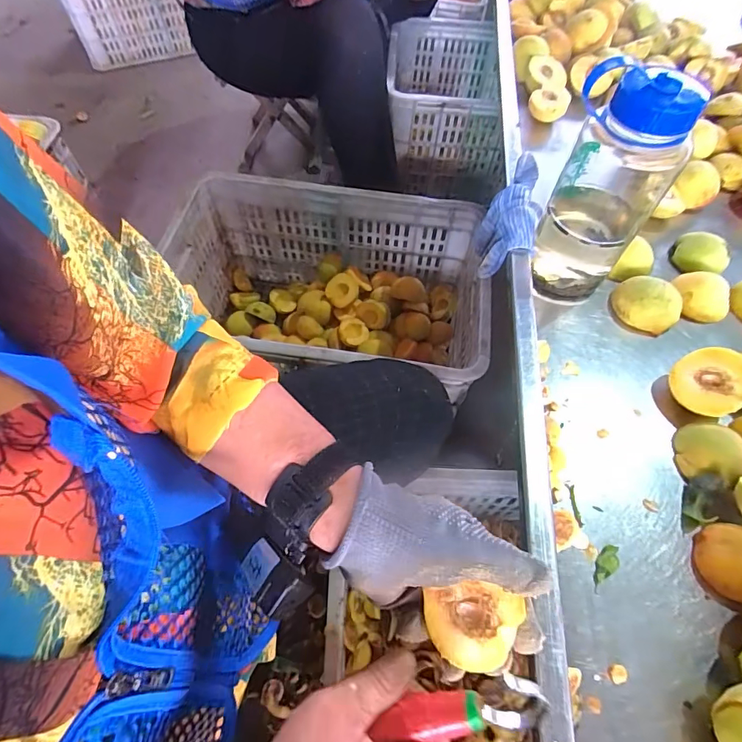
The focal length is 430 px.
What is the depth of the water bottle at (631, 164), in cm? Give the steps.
Edges: (656, 63), (576, 301)
True size: about 24.3 cm
Apparent size = sqrt((656 - 576)^2 + (301 - 63)^2) = 251 px
Depth = focal length * true size / apparent size = 430 * 24.3 / 251 = 41.6 cm
